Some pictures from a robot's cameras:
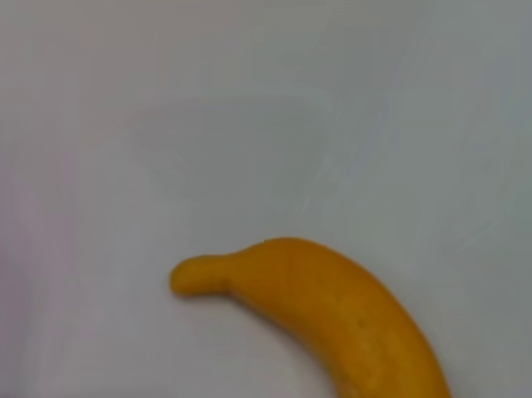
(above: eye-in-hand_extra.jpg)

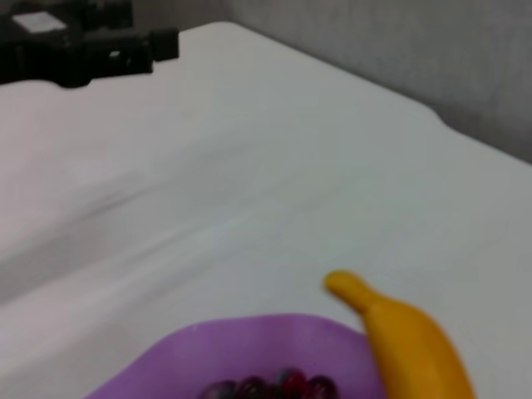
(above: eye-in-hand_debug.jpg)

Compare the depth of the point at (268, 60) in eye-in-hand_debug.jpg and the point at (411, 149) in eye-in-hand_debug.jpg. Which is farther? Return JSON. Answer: {"result": "point at (268, 60) in eye-in-hand_debug.jpg"}
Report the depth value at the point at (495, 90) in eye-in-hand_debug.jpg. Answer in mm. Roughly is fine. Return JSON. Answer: {"result_mm": 565}
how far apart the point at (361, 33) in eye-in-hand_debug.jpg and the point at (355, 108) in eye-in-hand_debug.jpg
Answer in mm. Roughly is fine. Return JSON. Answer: {"result_mm": 134}
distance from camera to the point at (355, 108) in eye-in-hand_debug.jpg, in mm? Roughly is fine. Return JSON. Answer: {"result_mm": 618}
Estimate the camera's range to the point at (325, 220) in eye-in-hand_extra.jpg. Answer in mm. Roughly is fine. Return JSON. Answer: {"result_mm": 291}
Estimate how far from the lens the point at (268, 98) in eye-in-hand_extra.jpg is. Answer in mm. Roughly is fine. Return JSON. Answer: {"result_mm": 339}
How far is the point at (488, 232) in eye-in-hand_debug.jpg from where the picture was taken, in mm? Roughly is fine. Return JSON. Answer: {"result_mm": 433}
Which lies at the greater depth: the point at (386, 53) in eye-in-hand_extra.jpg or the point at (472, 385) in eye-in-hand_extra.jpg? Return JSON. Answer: {"result": "point at (386, 53) in eye-in-hand_extra.jpg"}
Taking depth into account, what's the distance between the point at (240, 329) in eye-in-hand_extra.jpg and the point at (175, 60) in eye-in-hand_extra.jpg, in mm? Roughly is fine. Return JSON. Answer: {"result_mm": 176}
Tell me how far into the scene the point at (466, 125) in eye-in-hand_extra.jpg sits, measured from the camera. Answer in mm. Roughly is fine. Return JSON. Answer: {"result_mm": 326}
